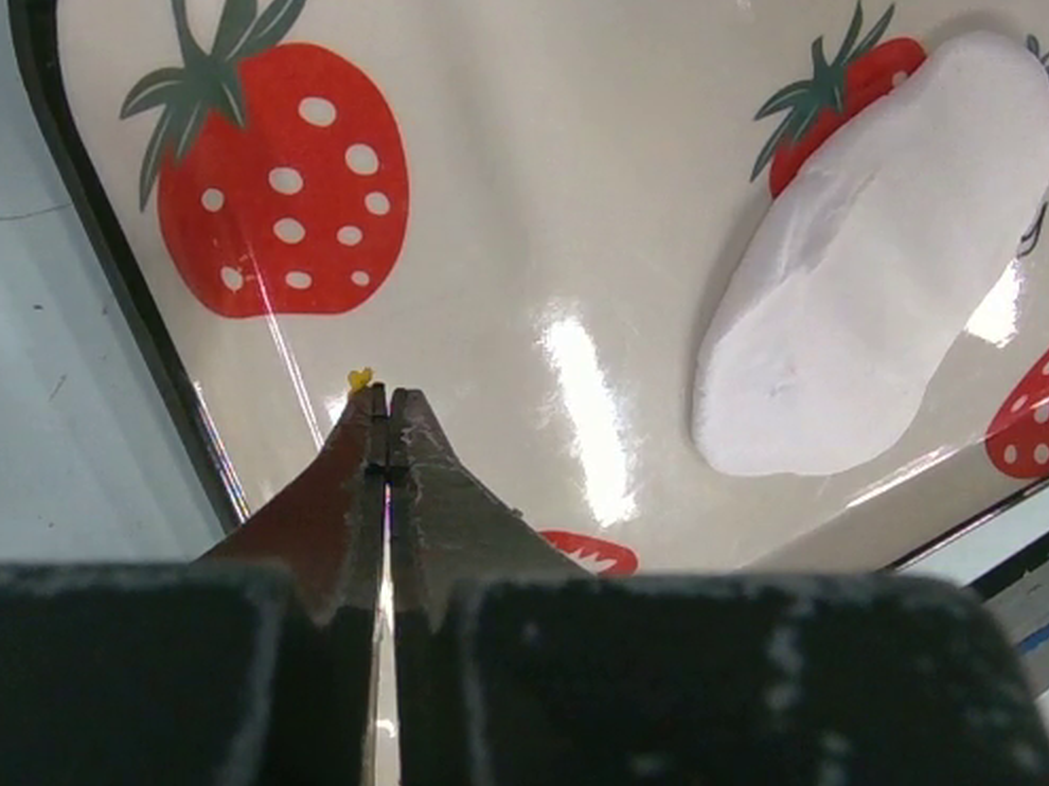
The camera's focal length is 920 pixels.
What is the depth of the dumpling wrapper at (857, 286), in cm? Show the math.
Actual span ≈ 12.4 cm
Edge pixels: (739, 476), (1012, 41)
Span in the image = √((1012 − 739)² + (476 − 41)²) = 514 px
Depth = focal length × actual span / span in the image = 920 × 12.4 / 514 = 22.2 cm
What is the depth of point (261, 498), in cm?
18.4
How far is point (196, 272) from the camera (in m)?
0.15
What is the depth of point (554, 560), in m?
0.08
